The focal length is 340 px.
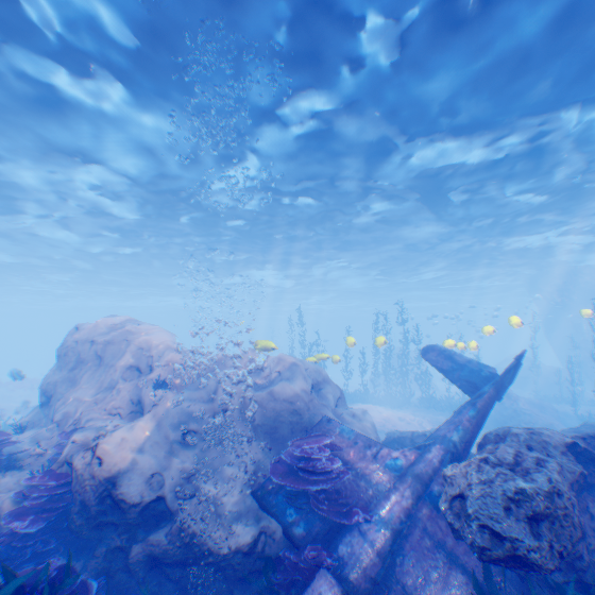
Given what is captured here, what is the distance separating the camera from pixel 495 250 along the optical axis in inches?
1119

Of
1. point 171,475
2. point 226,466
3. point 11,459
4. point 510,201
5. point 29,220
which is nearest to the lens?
point 171,475

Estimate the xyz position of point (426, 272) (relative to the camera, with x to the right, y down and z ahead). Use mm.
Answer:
(14219, -2700, 36776)

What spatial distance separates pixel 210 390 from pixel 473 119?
1308 centimetres

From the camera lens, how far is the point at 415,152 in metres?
14.6

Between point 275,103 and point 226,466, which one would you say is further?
point 275,103

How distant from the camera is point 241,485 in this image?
756 cm

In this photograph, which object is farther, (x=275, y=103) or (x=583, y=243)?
(x=583, y=243)

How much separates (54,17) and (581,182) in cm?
2204

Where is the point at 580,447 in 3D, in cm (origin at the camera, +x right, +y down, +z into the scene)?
(570, 303, 649)

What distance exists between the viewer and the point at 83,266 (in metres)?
35.2

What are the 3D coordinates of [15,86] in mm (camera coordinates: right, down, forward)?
(-9031, -6756, 11580)

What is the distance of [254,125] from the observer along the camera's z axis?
43.3 feet

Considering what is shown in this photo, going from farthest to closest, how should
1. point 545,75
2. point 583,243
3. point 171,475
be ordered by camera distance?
point 583,243 → point 545,75 → point 171,475

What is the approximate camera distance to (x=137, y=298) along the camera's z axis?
55.8 m

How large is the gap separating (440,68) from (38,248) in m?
31.9

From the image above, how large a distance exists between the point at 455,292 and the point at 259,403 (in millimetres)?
47191

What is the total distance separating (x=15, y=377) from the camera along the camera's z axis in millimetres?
15613

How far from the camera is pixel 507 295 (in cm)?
5217

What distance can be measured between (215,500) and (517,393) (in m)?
34.7

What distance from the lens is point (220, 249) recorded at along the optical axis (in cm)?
2895

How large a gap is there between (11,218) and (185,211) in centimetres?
1152
